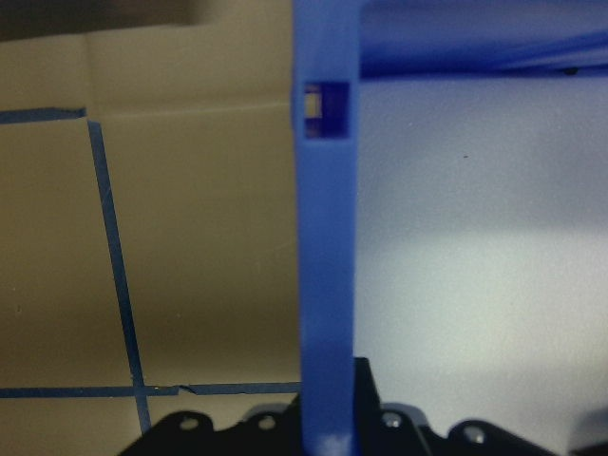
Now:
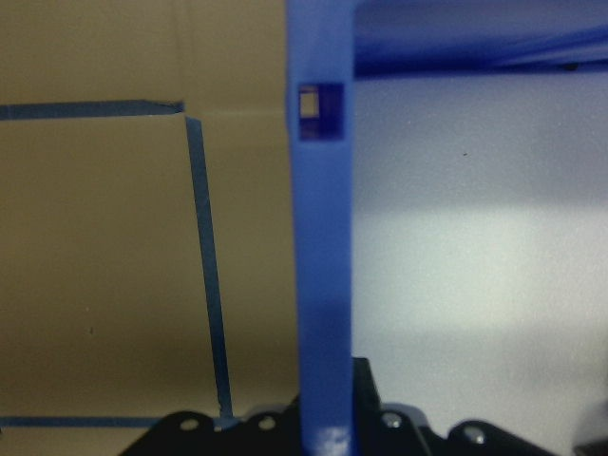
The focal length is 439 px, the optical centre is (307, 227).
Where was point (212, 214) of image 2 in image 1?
[114, 202]
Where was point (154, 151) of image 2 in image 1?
[63, 149]
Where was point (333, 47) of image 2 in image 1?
moved
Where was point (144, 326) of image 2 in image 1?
[63, 303]
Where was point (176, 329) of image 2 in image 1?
[90, 305]
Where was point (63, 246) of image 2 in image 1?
out of view
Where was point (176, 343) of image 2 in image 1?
[91, 318]
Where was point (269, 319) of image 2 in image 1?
[169, 295]
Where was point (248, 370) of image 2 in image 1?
[154, 343]
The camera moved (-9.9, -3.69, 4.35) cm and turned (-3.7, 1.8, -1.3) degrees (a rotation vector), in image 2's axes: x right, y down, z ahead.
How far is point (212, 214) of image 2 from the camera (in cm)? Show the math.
Same point in image 1: (114, 202)
Lens distortion: small
Corrected for the turn = (114, 202) rotated by (3.7, -1.8, 1.3) degrees = (97, 168)
Parallax in x = 97 - 212 = -115 px
Pixels from centre = 97 - 307 = -210 px
Depth = (focal length · move right - pixels from centre · move ahead) / parallax = (439 · (-9.9) - (-210) · 4.35) / (-115) = (-4346.1 - (-913.5)) / (-115) = -3432.6 / (-115) = 29.8 cm
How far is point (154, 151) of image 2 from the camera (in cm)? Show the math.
Same point in image 1: (63, 149)
Lens distortion: small
Corrected for the turn = (63, 149) rotated by (3.7, -1.8, 1.3) degrees = (43, 112)
Parallax in x = 43 - 154 = -111 px
Pixels from centre = 43 - 307 = -264 px
Depth = (focal length · move right - pixels from centre · move ahead) / parallax = (439 · (-9.9) - (-264) · 4.35) / (-111) = (-4346.1 - (-1148.4)) / (-111) = -3197.7 / (-111) = 28.8 cm
